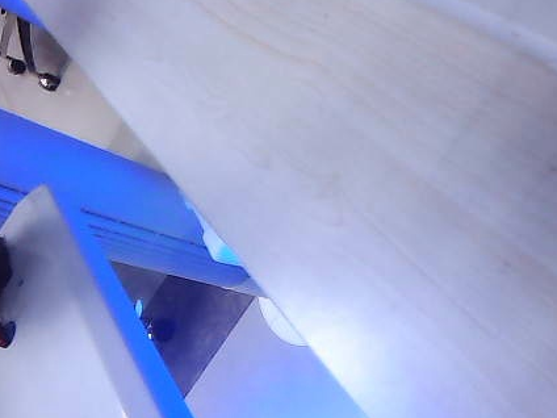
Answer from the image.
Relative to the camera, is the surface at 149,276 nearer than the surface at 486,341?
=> No
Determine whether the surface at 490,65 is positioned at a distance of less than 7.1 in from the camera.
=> No
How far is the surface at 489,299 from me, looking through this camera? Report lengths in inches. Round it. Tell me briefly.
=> In this image, the depth of the surface at 489,299 is roughly 9 in.
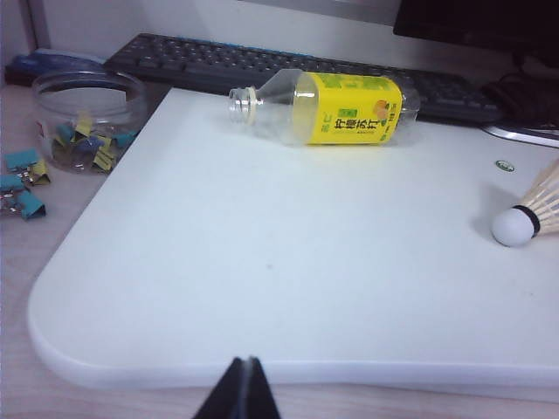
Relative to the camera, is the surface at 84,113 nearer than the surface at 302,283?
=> No
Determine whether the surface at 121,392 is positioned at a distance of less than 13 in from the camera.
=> Yes
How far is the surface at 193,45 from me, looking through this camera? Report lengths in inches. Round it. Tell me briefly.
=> In this image, the depth of the surface at 193,45 is roughly 20 in.
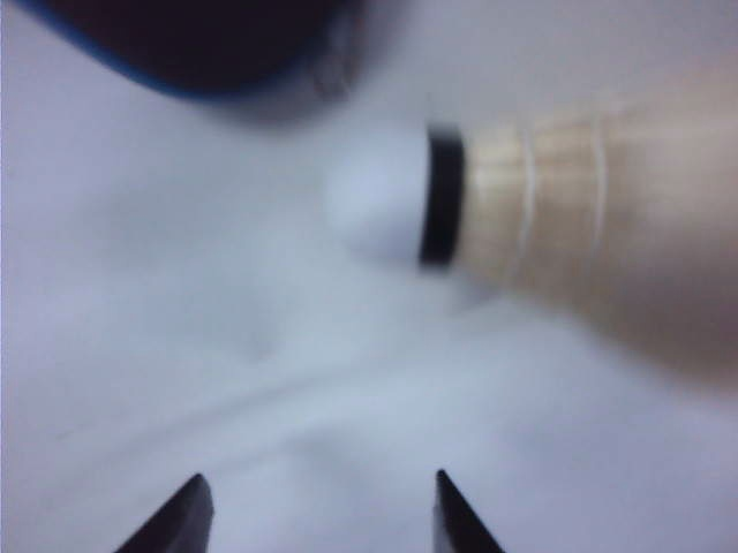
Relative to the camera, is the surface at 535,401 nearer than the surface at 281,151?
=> No
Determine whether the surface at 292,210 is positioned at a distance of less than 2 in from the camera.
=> No
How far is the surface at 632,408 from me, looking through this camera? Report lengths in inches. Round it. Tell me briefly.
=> In this image, the depth of the surface at 632,408 is roughly 6 in.
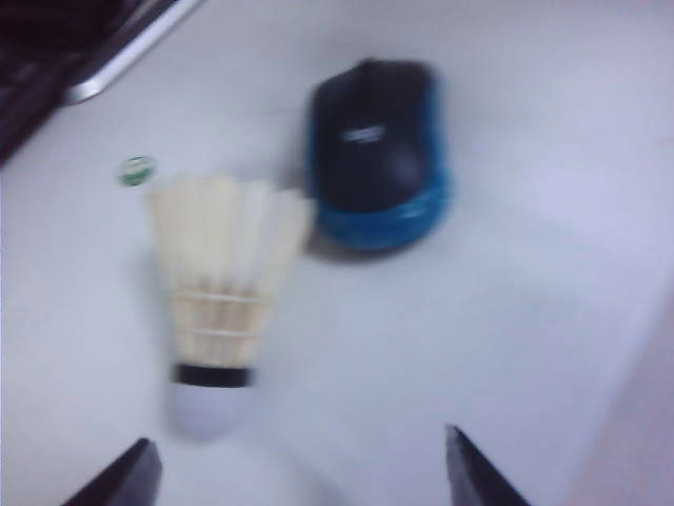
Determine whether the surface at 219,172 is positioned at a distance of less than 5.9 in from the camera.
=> No
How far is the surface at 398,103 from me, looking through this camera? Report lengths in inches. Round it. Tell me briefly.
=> In this image, the depth of the surface at 398,103 is roughly 7 in.
